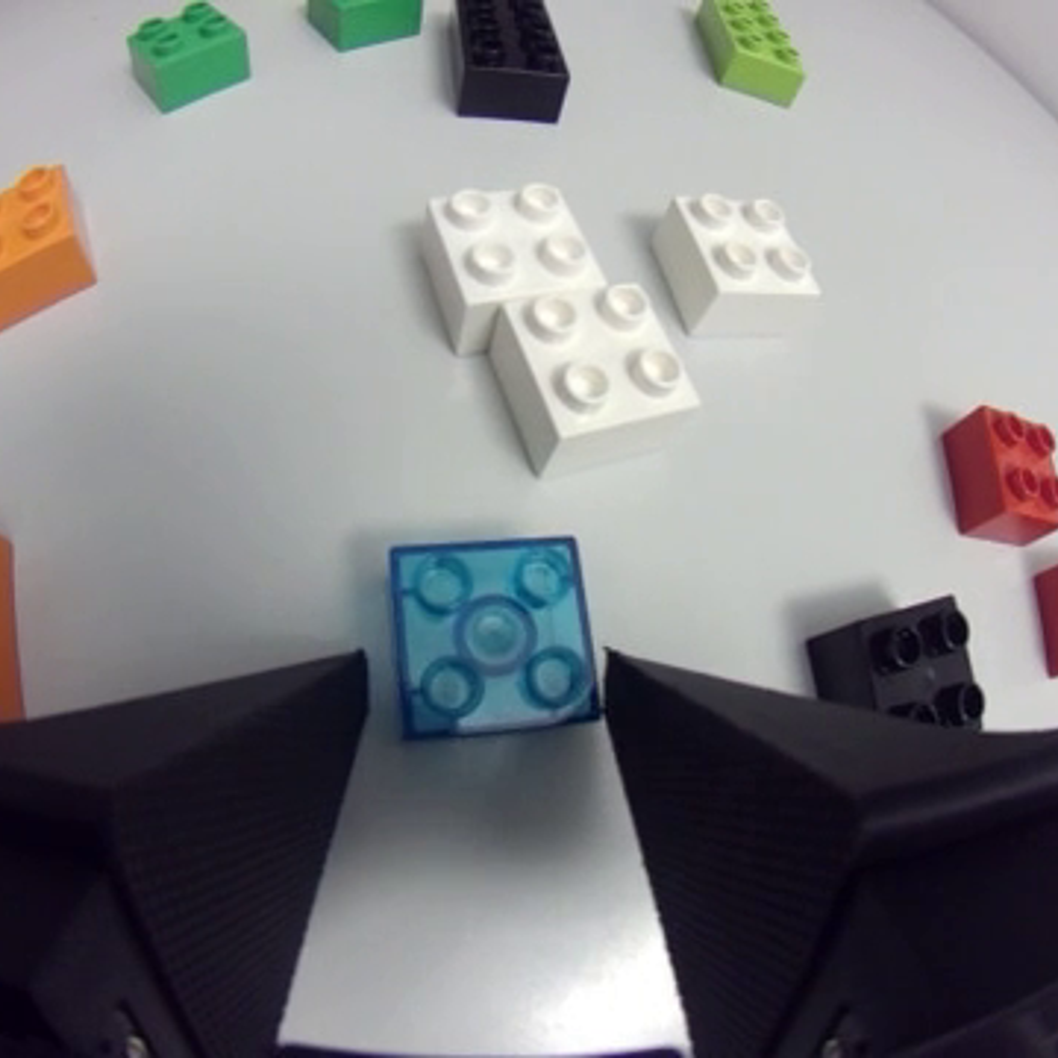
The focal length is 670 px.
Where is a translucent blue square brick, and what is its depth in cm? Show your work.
Pixel: (498, 671)
Edge pixels: (486, 543), (501, 731)
Apparent size = √((501 - 486)² + (731 - 543)²) = 189 px
Actual size ≈ 3.0 cm
Depth = focal length × actual size / apparent size = 670 × 3.0 / 189 = 10.6 cm
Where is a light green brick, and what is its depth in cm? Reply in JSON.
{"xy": [745, 39], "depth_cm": 19.5}
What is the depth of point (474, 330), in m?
0.136
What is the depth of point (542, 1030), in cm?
9.4
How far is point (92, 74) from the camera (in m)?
0.171
